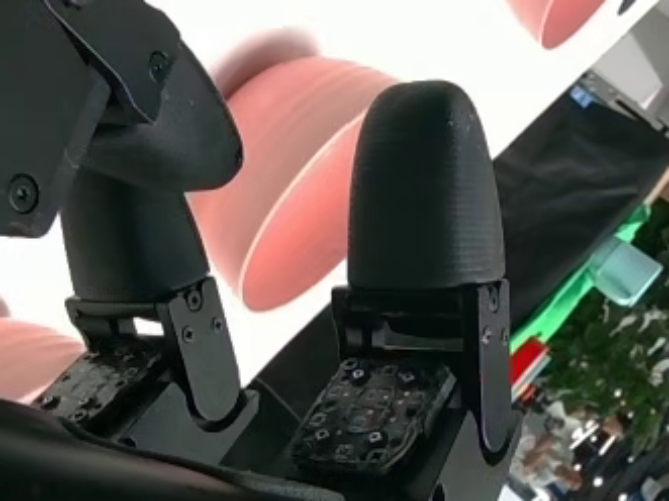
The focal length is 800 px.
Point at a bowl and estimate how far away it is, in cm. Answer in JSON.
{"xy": [283, 237], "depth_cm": 42.1}
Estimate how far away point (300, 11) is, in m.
0.34
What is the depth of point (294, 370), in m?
0.93
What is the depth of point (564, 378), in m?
4.11
